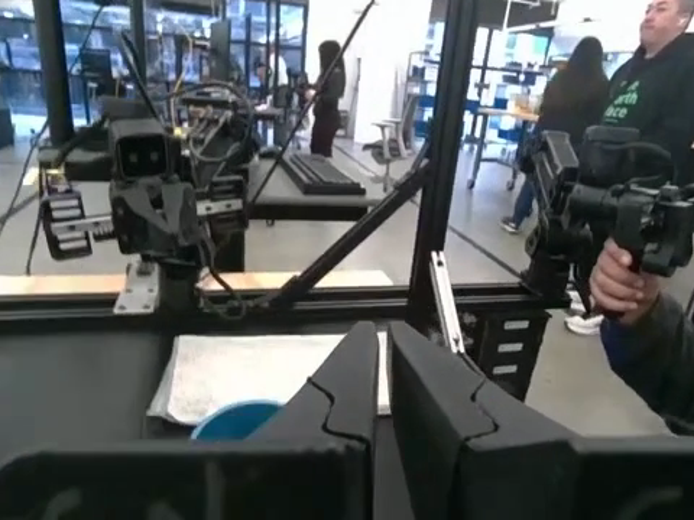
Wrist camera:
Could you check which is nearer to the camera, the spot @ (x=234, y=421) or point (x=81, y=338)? The spot @ (x=234, y=421).
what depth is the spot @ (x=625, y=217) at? 66.4 cm.
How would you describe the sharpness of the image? The image is somewhat soft, with little fine detail visible in the background.
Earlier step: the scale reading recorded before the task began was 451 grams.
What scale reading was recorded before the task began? 451 grams
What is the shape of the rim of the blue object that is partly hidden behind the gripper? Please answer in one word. Round
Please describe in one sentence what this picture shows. A dark two-jawed gripper is positioned over a work surface holding a pale cloth and a blue object, with robotic equipment and several people in a bright workspace beyond.
